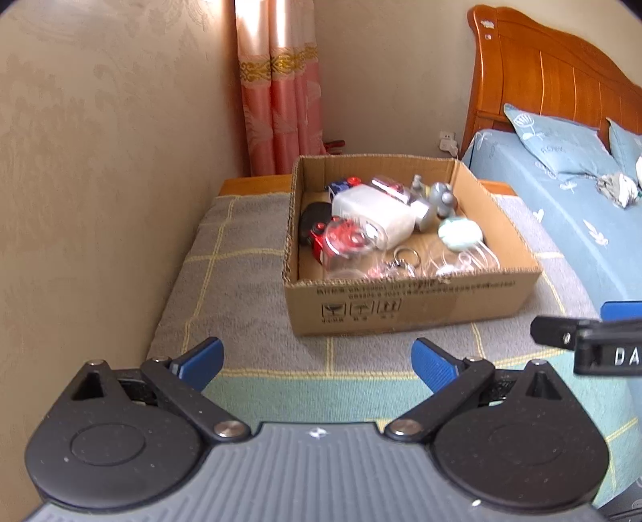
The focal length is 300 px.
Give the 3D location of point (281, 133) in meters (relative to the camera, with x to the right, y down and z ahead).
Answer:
(-0.084, -0.322, 0.653)

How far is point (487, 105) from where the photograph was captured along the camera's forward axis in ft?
3.267

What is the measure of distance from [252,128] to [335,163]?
33.8cm

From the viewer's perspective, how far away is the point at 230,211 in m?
0.431

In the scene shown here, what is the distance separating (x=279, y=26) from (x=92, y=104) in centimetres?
48.4

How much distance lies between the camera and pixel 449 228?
1.094ft

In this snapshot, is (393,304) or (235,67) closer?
(393,304)

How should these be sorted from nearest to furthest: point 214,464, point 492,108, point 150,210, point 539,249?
point 214,464 < point 150,210 < point 539,249 < point 492,108

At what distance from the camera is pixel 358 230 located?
32.7cm

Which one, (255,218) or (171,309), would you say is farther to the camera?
(255,218)

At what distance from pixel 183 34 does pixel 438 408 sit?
0.517m

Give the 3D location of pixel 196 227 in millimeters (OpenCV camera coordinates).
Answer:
(-189, -65, 436)

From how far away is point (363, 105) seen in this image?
1.208 m

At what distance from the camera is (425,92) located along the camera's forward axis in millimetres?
1142

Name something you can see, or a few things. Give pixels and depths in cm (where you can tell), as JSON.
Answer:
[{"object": "cardboard box", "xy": [409, 299], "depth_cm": 24.7}, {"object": "key ring", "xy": [405, 255]}]

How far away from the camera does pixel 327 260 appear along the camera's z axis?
308mm

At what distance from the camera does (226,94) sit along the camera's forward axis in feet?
1.822

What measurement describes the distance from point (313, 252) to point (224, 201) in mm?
208
